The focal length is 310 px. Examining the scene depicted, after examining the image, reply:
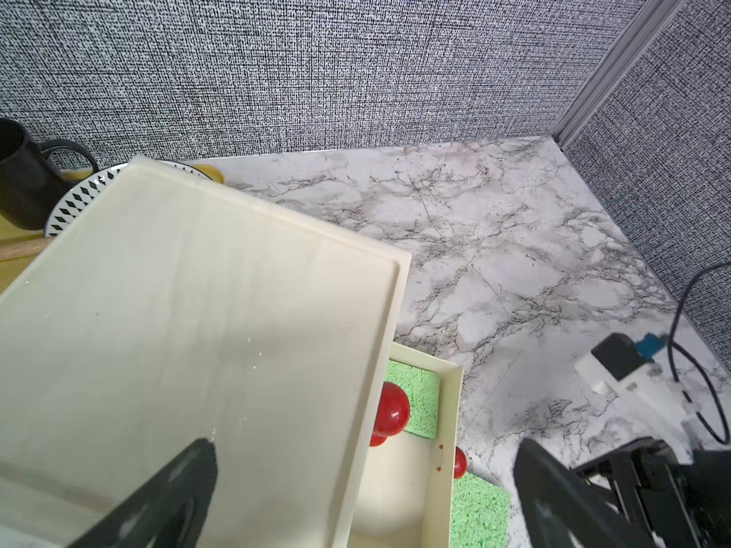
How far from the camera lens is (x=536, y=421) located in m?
0.394

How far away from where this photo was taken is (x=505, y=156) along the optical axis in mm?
639

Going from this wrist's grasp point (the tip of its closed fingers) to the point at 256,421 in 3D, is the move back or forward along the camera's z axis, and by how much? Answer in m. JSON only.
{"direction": "forward", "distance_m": 0.048}

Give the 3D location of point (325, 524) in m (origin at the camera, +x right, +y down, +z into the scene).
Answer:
(-0.017, 0.101, 0.129)

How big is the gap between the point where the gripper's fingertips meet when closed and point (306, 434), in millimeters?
59

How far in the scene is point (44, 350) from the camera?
13.7 centimetres

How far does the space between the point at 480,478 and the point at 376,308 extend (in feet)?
0.890

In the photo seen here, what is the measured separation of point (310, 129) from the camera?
0.537 metres

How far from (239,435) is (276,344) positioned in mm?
43

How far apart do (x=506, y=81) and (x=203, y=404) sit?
0.677m

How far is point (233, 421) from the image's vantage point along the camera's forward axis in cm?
14.0

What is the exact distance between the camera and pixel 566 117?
2.287 ft

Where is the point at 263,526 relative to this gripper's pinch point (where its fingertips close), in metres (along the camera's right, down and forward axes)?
(-0.040, 0.046, 0.030)

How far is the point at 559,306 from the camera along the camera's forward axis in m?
0.485

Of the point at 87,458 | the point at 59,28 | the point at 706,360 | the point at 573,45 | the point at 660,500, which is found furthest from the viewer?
the point at 573,45

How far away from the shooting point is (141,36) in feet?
1.245

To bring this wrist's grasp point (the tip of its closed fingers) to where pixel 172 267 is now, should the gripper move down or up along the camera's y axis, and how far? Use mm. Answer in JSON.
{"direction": "up", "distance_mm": 55}

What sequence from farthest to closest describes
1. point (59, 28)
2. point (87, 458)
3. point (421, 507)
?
point (59, 28) → point (421, 507) → point (87, 458)

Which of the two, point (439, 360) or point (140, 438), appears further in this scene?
point (439, 360)

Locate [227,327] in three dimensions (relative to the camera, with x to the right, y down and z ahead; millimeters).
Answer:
(-73, 27, 160)

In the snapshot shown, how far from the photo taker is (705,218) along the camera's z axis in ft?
1.784

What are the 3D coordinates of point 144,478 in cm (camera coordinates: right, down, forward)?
(-9.2, 8.0, 12.4)

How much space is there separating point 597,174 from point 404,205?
1.589 ft

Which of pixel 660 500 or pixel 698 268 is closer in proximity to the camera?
pixel 660 500

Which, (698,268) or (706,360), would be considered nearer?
(706,360)

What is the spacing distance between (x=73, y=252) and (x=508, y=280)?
1.659ft

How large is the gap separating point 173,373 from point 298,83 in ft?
1.513
